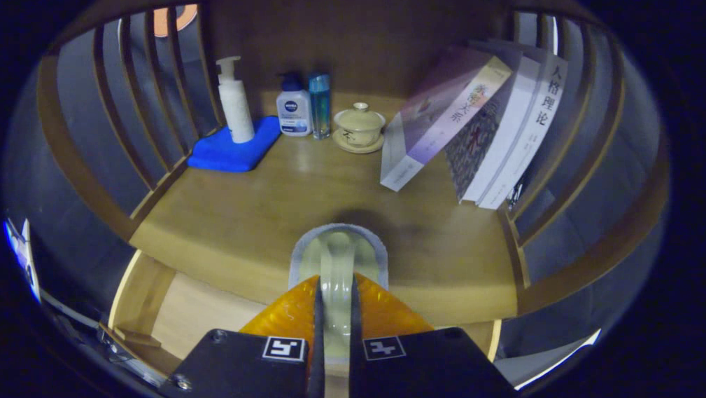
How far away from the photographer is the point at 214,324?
0.788 feet

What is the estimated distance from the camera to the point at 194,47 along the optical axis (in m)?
0.239

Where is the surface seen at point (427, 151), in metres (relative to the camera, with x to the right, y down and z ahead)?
(0.084, -0.059, 0.236)

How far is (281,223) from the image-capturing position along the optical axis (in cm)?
25.7

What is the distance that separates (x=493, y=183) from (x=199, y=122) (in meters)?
0.508

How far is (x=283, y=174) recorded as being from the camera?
12.59 inches

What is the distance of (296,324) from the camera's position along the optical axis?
0.277 feet

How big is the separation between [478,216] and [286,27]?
44.2 centimetres

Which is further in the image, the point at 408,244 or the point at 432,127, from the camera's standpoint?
the point at 408,244

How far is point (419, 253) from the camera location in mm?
235

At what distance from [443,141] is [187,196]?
1.167ft

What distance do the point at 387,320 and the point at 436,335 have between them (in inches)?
1.08

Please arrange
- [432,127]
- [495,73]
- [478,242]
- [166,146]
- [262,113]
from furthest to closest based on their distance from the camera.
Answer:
[262,113] > [166,146] > [478,242] > [432,127] > [495,73]

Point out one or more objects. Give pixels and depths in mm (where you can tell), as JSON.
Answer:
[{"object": "upright white-spined paperback book", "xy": [532, 132]}, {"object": "purple-covered book", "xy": [445, 121], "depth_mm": 200}, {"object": "wooden countertop", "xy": [250, 212], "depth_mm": 265}, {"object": "blue cap", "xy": [290, 83], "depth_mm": 315}]

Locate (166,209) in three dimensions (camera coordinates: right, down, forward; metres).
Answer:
(-0.278, 0.024, 0.250)

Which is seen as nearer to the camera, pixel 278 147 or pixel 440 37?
pixel 440 37

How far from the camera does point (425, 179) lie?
318 mm

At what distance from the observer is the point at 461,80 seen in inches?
6.89
